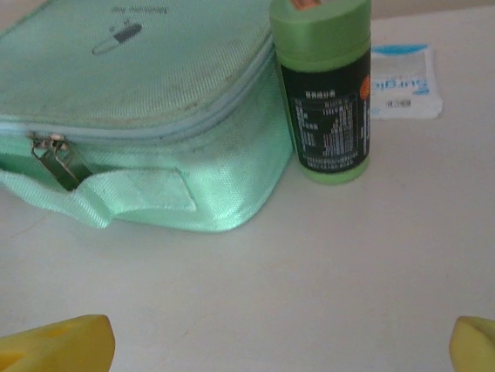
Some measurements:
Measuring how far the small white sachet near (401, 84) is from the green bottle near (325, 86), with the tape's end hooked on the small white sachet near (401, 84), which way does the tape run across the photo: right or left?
left
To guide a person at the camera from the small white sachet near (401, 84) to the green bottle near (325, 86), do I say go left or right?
left
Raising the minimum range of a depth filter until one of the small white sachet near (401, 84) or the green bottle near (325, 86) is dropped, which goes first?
the green bottle
